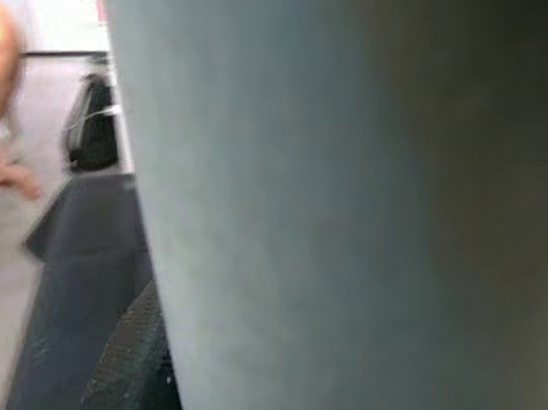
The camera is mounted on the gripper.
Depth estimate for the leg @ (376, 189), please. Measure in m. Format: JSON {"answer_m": 0.044}
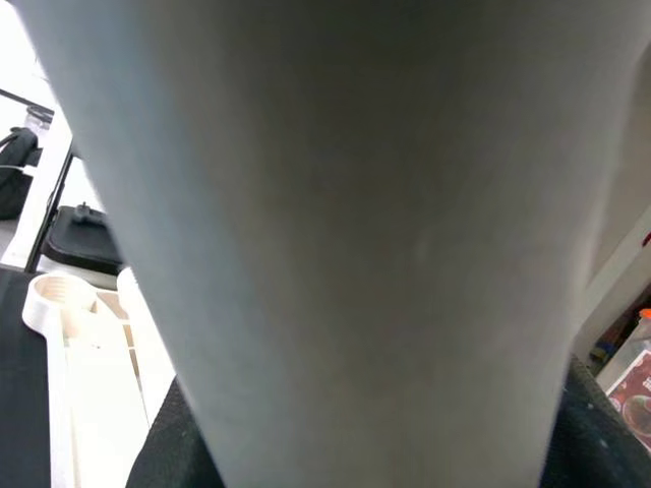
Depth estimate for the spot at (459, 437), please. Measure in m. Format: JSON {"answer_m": 0.057}
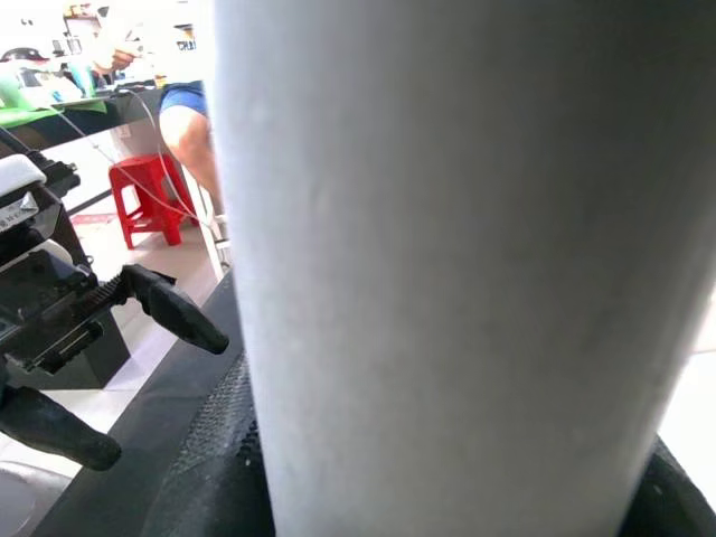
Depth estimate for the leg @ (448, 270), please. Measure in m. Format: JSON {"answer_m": 0.047}
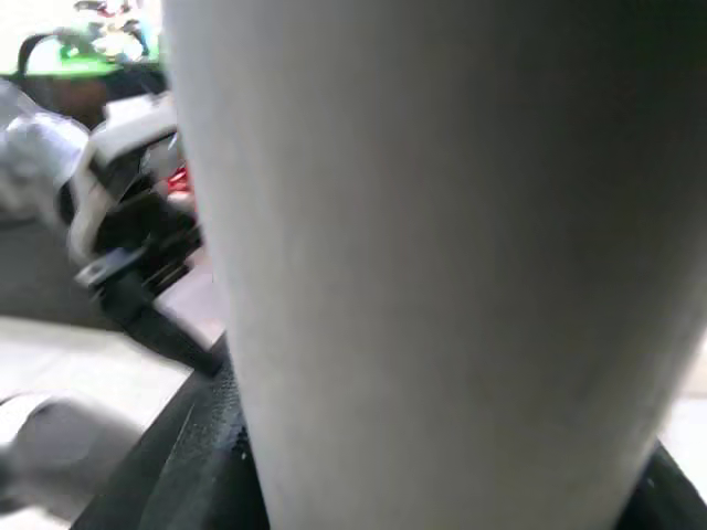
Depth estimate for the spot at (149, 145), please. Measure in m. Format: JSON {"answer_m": 0.206}
